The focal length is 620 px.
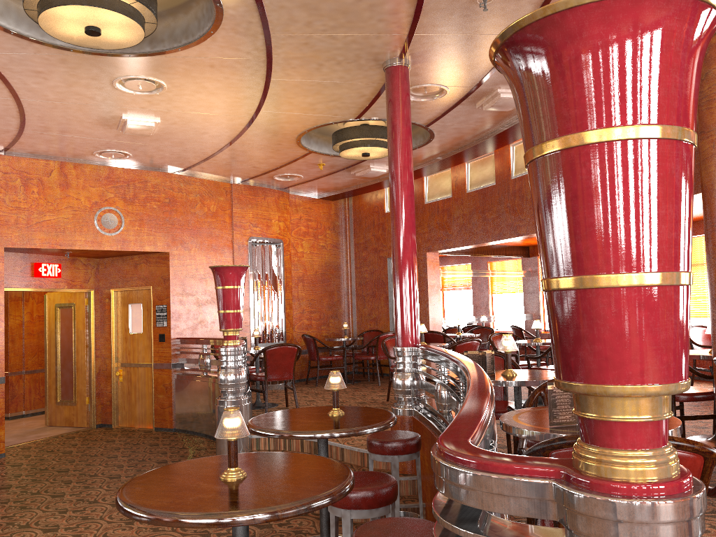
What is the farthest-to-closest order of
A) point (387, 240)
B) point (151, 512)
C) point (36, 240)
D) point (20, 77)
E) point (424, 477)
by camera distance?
1. point (387, 240)
2. point (36, 240)
3. point (20, 77)
4. point (424, 477)
5. point (151, 512)

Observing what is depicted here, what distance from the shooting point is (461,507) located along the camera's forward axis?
1300 millimetres

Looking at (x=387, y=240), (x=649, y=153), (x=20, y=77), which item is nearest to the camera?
(x=649, y=153)

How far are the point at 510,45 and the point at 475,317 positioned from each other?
390 inches

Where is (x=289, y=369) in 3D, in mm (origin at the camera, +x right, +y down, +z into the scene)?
(-794, 1066, 7150)

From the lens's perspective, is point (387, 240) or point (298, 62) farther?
point (387, 240)

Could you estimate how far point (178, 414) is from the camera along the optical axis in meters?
8.37

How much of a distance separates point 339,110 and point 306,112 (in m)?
0.34

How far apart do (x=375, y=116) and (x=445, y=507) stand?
571 cm

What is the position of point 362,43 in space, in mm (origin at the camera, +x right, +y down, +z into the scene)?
(35, -1797, 4775)

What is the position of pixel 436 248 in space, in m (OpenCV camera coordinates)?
(1.24, -0.45, 9.80)

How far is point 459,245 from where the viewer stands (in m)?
9.36

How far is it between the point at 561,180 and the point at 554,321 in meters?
0.24

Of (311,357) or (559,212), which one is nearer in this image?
(559,212)

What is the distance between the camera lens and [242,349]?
19.3 feet

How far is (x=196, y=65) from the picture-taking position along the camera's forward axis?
16.7 ft

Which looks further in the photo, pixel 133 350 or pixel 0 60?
pixel 133 350

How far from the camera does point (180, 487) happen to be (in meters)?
2.18

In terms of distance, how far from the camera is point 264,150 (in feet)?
25.6

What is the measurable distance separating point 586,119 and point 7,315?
1088 centimetres

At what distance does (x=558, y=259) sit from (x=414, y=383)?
3.97 metres

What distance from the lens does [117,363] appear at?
8.98 metres

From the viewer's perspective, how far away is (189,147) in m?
7.52
